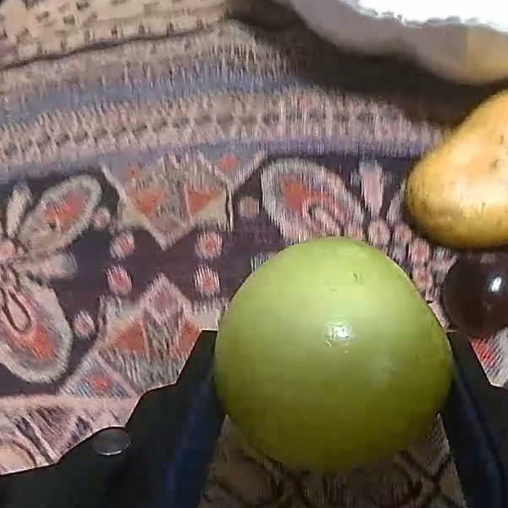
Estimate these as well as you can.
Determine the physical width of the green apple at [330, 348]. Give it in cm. 4.3
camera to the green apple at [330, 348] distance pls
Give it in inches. 3.5
